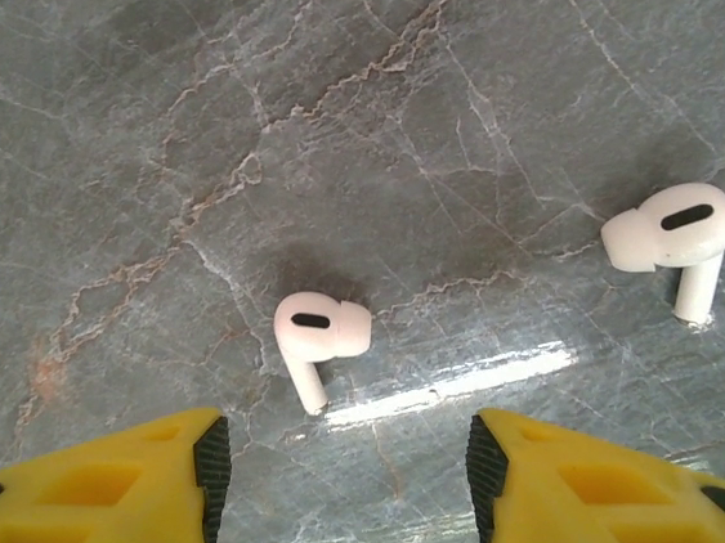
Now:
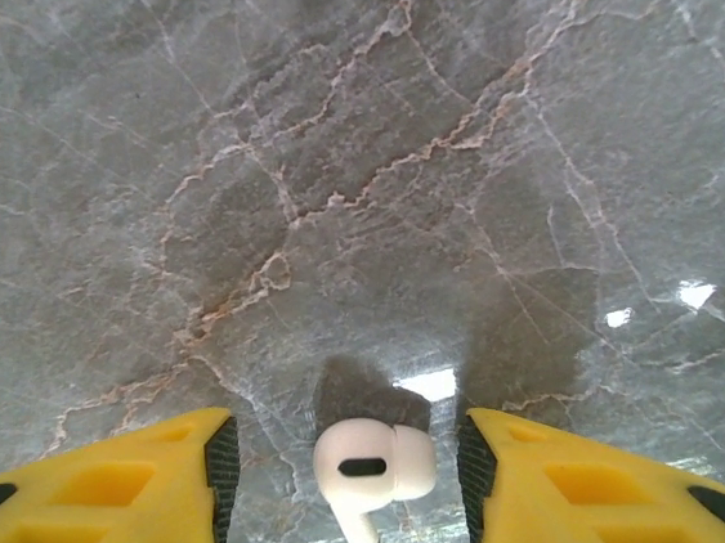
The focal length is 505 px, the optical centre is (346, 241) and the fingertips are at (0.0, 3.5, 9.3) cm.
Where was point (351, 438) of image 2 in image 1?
[303, 301]
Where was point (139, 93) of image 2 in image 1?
[152, 22]
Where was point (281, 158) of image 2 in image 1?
[256, 76]
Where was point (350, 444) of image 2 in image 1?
[302, 304]
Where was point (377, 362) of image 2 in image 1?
[328, 247]
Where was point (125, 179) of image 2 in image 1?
[138, 91]
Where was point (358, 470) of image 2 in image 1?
[306, 321]
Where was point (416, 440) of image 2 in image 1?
[356, 309]
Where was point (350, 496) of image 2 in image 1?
[299, 344]
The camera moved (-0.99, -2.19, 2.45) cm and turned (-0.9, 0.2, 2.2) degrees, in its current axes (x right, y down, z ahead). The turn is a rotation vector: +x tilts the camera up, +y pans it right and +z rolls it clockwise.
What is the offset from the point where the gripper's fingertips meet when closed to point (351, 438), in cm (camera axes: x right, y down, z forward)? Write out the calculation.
In image 1: (303, 301)
Lens distortion: small
With the camera's turn undone = (303, 301) rotated by (0.9, -0.2, -2.2) degrees = (303, 295)
Disparity in y = 295 - 438 = -143 px
Pixels from centre = 295 - 241 = 54 px
Depth = (focal length * move down - pixels from centre * move ahead) / disparity = (505 * (-2.19) - 54 * 2.45) / (-143) = (-1105.95 - 132.3) / (-143) = -1238.25 / (-143) = 8.7 cm
Right of the camera = (x - centre x) * depth / focal length = (351 - 346) * 8.7 / 505 = 0.1 cm
Down from the camera = (y - centre y) * depth / focal length = (438 - 241) * 8.7 / 505 = 3.4 cm
Offset = (right, down, depth) - fingertips = (0.1, 3.4, 8.7) - (0.0, 3.5, 9.3) = (0.1, -0.1, -0.6) cm
Between the fingers? yes
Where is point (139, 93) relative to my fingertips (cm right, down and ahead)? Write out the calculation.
In image 1: (152, 22)
Lens distortion: small
With the camera's turn undone = (152, 22) rotated by (0.9, -0.2, -2.2) degrees = (140, 20)
Disparity in y = 20 - 93 = -73 px
Pixels from centre = 20 - 241 = -221 px
Depth = (focal length * move down - pixels from centre * move ahead) / disparity = (505 * (-2.19) - (-221) * 2.45) / (-73) = (-1105.95 - (-541.45)) / (-73) = -564.5 / (-73) = 7.7 cm
Right of the camera = (x - centre x) * depth / focal length = (139 - 346) * 7.7 / 505 = -3.2 cm
Down from the camera = (y - centre y) * depth / focal length = (93 - 241) * 7.7 / 505 = -2.3 cm
Offset = (right, down, depth) - fingertips = (-3.2, -2.3, 7.7) - (0.0, 3.5, 9.3) = (-3.2, -5.8, -1.6) cm
Between the fingers? no
